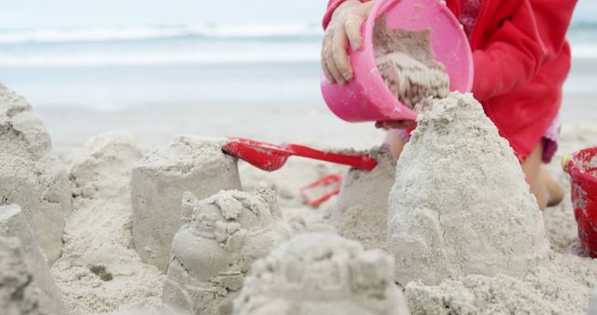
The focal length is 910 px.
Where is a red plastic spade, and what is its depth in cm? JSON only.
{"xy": [282, 154], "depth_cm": 124.3}
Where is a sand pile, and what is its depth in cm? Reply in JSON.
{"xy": [461, 200], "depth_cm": 97.9}
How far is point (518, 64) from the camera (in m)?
1.317
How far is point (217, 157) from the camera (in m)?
1.161
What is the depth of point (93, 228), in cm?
117.8
